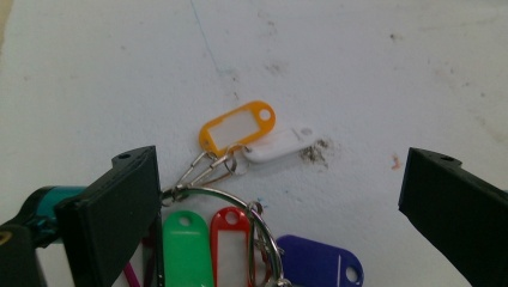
**Question:** Can I get the width of the orange key tag at (247, 122)? Measure in cm. Answer in a sentence.
**Answer:** It measures about 2.2 cm.

**Question:** Okay, and how long is the orange key tag at (247, 122)? Measure in cm. Answer in a sentence.
**Answer:** I'd put the orange key tag at (247, 122) at 4.9 cm.

**Question:** the depth at the orange key tag at (247, 122)? Measure in cm. Tell me briefly.
**Answer:** 15.6 cm or so.

